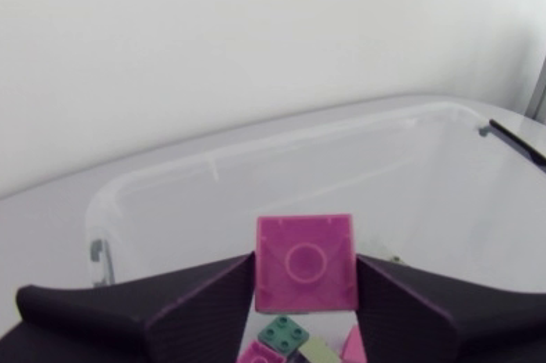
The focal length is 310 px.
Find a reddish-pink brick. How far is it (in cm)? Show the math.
Position in the image: (305, 258)
Edge pixels: (303, 214), (306, 311)
Size in pixels = √((306 - 303)² + (311 - 214)²) = 97 px
Actual size ≈ 3.1 cm
Depth = focal length · actual size / size in pixels = 310 · 3.1 / 97 = 9.9 cm
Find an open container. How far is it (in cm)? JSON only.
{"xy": [191, 182], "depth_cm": 15.7}
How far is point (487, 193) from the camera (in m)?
0.231
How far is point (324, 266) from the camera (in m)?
0.097
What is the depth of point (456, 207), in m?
0.262
